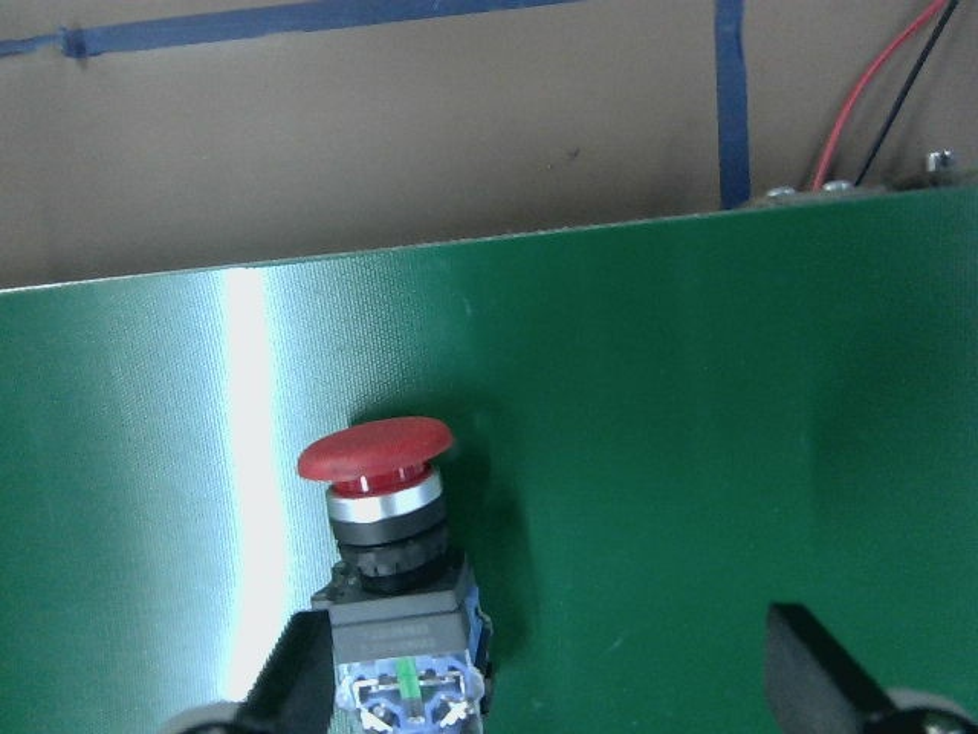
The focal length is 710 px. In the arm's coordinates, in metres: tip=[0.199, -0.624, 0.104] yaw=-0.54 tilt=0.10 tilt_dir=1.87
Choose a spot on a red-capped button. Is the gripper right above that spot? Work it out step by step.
Red-capped button: pixel (375, 457)
Where the gripper would land: (545, 569)
Error right in the image ~ -0.040 m
Error up in the image ~ 0.036 m
Image right, in the arm's axes = (cos(yaw), sin(yaw)) = (cos(-0.54), sin(-0.54)) = (0.858, -0.514)
Image up, in the arm's axes = (-sin(yaw), cos(yaw)) = (0.514, 0.858)
Move = error right * image right + error up * image up = -0.040 * (0.858, -0.514) + 0.036 * (0.514, 0.858) = (-0.016, 0.051) m
Goal = tip + move = (0.199, -0.624) + (-0.016, 0.051) = (0.183, -0.573) m
Length of the move = sqrt((-0.016)**2 + 0.051**2) = 0.053 m
Lined up (within 0.02 m)? 0.053 >= 0.02, so no
